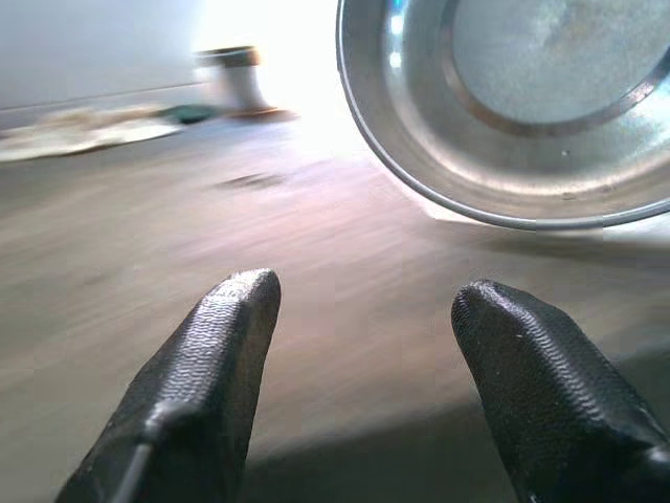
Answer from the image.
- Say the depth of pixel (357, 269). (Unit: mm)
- 173 millimetres
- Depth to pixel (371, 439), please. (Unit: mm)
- 111 millimetres
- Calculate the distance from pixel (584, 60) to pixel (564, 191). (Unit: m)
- 0.057 metres
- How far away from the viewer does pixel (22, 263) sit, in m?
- 0.211 metres
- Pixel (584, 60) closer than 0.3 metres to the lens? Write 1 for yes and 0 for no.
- 1
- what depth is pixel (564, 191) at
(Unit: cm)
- 18.8 centimetres
